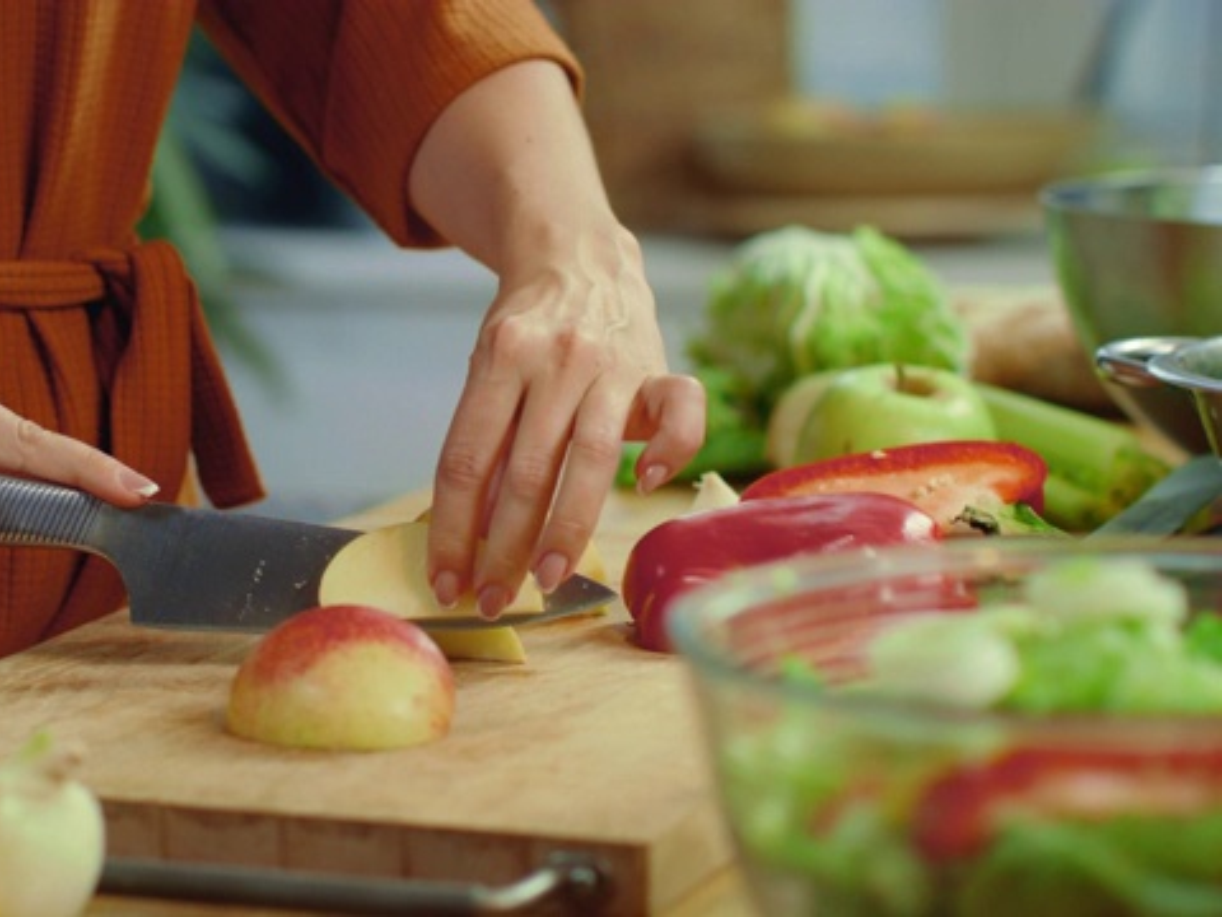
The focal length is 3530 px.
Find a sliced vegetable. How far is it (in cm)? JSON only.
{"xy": [933, 482], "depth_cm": 135.5}
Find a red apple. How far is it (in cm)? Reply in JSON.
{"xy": [342, 683], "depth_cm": 112.0}
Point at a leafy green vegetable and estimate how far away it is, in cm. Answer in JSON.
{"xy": [826, 309], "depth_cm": 169.8}
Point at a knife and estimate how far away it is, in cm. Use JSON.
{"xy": [199, 554], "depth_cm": 125.6}
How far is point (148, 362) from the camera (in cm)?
146.2
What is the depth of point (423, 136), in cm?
145.5
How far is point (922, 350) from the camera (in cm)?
168.9
